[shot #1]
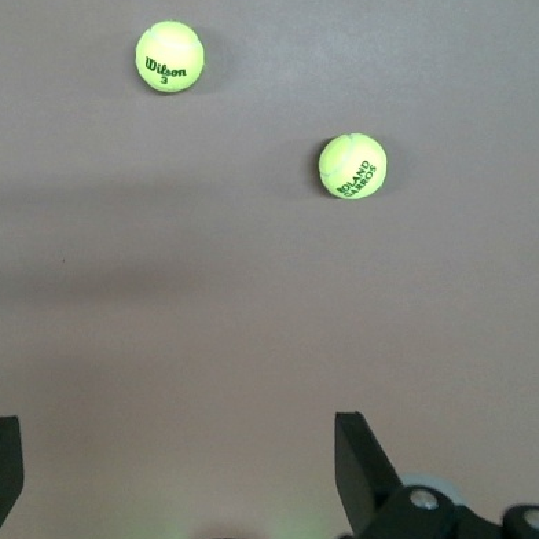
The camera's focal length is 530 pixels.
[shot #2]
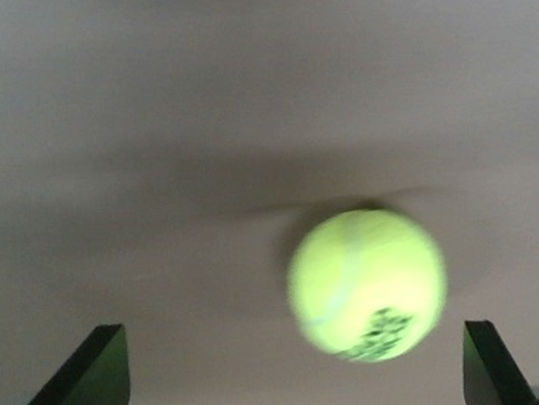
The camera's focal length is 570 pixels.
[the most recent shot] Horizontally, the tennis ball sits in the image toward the right.
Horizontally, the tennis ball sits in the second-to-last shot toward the left.
